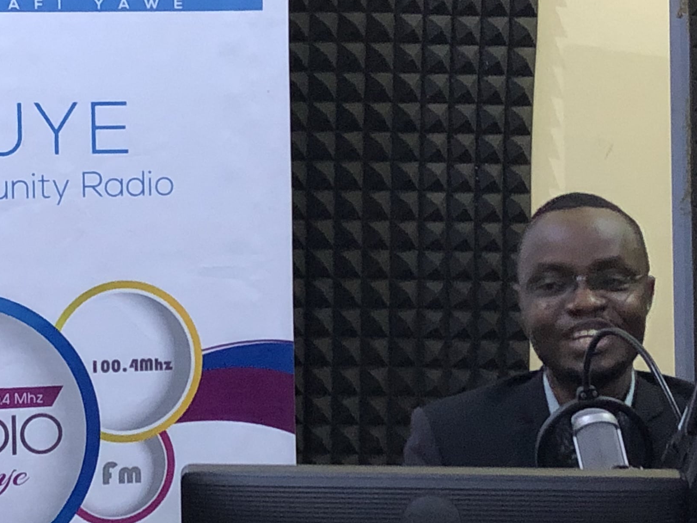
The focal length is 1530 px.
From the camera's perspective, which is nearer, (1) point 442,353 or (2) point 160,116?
(2) point 160,116

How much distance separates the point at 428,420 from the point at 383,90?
0.77 meters

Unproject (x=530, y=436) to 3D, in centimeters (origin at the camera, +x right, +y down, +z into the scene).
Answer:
(30, 29, 262)

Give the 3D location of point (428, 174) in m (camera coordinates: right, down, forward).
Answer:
(0.16, -0.18, 3.11)

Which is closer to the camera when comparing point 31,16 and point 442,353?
point 31,16

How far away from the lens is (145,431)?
2.63 meters

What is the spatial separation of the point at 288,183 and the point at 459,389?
678 mm

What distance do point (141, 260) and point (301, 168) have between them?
53 centimetres

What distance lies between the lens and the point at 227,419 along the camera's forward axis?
2662 millimetres

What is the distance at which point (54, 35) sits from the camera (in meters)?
2.57

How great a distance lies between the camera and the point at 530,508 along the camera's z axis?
4.98 ft

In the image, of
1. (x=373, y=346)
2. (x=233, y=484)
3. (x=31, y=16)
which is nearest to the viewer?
(x=233, y=484)

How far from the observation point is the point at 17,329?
2.57 metres

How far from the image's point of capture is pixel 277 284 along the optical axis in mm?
2683

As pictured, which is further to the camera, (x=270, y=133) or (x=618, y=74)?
(x=618, y=74)

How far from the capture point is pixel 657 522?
5.02 ft

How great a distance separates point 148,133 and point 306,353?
0.65 m

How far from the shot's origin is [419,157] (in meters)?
3.11

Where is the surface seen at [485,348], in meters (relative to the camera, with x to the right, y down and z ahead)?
(0.27, 0.17, 3.11)

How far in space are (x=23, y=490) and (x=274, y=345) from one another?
498mm

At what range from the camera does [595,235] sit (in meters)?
2.60

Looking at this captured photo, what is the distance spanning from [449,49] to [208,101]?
0.68 m

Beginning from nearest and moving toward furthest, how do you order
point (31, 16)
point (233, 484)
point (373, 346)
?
point (233, 484), point (31, 16), point (373, 346)
